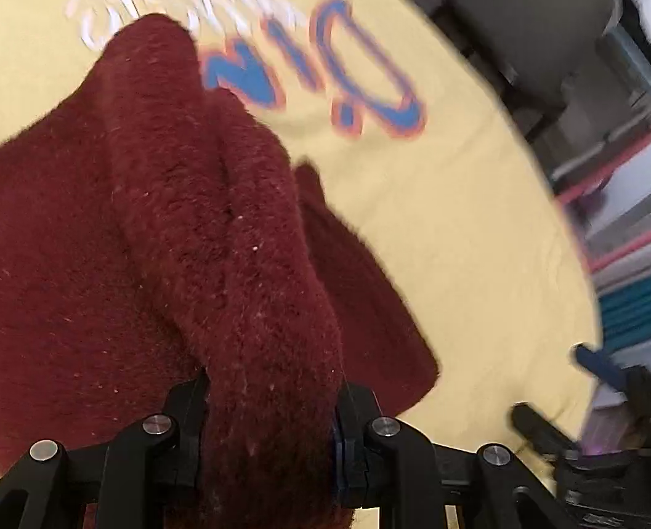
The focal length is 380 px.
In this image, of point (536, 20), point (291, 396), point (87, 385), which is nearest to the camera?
point (291, 396)

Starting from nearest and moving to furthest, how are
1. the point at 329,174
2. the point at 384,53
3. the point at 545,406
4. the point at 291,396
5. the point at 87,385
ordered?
the point at 291,396 → the point at 87,385 → the point at 329,174 → the point at 545,406 → the point at 384,53

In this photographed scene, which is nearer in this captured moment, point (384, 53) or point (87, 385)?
point (87, 385)

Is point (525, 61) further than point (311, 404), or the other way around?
point (525, 61)

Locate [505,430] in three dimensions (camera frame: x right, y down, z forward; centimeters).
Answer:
(17.5, 15.4, 30.7)

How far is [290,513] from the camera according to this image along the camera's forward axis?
0.246 feet

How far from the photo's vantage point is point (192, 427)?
7.5cm

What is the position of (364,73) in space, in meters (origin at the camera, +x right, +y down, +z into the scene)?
(0.048, -0.206, 0.376)

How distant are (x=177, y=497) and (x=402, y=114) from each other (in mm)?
386

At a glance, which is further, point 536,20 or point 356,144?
point 536,20

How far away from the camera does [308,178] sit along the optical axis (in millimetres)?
280

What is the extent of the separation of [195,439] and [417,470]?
4.7 cm

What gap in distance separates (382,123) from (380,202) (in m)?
0.089

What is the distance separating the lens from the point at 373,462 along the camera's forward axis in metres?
0.074

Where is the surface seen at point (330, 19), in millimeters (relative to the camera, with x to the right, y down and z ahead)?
(16, -299, 399)

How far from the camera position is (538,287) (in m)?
0.394

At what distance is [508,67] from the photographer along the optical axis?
895mm

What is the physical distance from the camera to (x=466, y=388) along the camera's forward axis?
0.299 m

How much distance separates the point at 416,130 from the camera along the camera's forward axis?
0.371 metres

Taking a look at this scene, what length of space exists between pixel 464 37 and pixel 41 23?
108.9 cm

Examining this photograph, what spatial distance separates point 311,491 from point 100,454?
49 mm

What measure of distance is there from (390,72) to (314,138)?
176 mm

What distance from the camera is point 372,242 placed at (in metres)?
0.297
